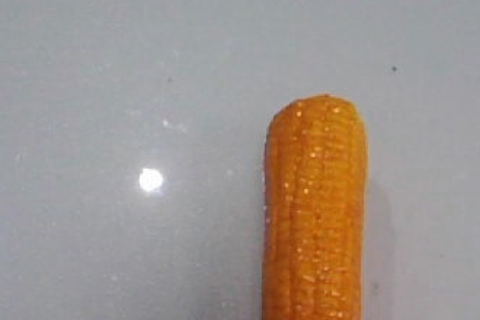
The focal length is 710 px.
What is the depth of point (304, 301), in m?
0.255
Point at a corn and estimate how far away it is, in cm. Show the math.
Location: (316, 141)
Edges: (264, 256), (360, 258)
Span in the image = √((360 − 264)² + (258 − 256)²) = 96 px
Real span ≈ 3.6 cm
Depth = focal length × real span / span in the image = 710 × 3.6 / 96 = 26.6 cm
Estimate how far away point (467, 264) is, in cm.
30.9
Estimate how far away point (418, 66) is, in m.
0.356
